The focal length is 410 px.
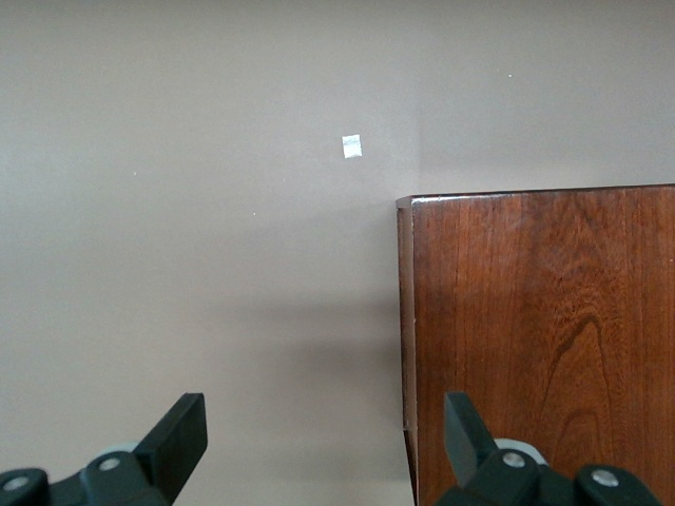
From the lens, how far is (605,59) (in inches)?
20.75

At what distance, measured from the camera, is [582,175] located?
21.55 inches

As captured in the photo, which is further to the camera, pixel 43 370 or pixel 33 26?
pixel 43 370

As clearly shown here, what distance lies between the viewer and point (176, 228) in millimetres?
586

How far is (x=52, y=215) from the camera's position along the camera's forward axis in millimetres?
596

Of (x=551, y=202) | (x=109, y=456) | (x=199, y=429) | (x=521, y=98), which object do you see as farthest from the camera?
(x=521, y=98)

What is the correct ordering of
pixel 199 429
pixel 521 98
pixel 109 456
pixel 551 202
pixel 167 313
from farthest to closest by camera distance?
pixel 167 313 > pixel 521 98 > pixel 551 202 > pixel 199 429 > pixel 109 456

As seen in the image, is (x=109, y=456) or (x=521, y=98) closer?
(x=109, y=456)

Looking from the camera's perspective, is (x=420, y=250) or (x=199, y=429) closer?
(x=199, y=429)

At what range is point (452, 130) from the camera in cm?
54.9

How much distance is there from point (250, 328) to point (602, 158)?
1.772ft

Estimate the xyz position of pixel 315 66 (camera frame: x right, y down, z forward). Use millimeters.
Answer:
(-34, -257, 548)

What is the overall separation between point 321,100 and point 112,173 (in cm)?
31.7

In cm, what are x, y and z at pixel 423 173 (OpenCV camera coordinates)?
(11.3, -11.5, 55.8)

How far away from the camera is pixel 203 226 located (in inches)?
22.98

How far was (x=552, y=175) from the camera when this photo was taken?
1.803 ft

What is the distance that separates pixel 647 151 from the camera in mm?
539

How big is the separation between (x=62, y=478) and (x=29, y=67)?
620mm

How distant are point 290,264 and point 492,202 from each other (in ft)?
1.02

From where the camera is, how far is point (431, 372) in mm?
372

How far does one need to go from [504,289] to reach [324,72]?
1.230 feet

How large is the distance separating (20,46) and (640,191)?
2.553 ft

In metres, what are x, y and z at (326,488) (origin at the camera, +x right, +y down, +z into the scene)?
(-0.022, 0.352, 0.619)
